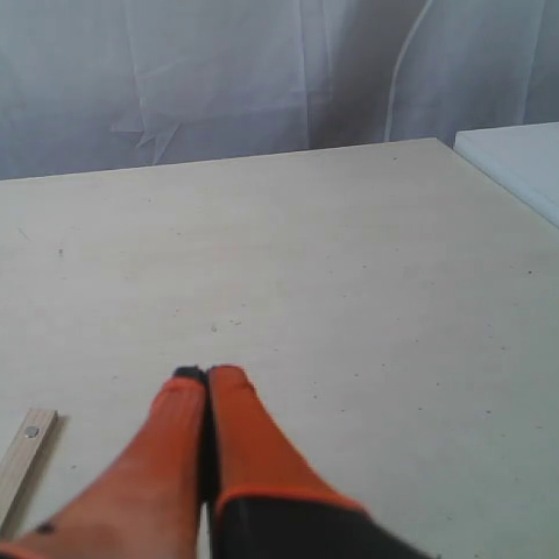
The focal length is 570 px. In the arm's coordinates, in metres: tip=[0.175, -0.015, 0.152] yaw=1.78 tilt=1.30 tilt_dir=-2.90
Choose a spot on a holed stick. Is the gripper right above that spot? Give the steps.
Holed stick: pixel (9, 480)
Spot straight below the gripper: below the image
Gap right in the image ≈ -0.121 m
Gap up in the image ≈ 0.105 m
Image right, in the arm's axes = (cos(yaw), sin(yaw)) = (cos(1.78), sin(1.78)) = (-0.208, 0.978)
Image up, in the arm's axes = (-sin(yaw), cos(yaw)) = (-0.978, -0.208)
Move = gap right × image right + gap up × image up = -0.121 × (-0.208, 0.978) + 0.105 × (-0.978, -0.208) = (-0.078, -0.140) m
New position = tip + move = (0.175, -0.015) + (-0.078, -0.140) = (0.097, -0.155) m
Length of the move = √((-0.078)² + (-0.140)²) = 0.160 m
Lined up (within 0.02 m)? 0.160 ≥ 0.02, so no
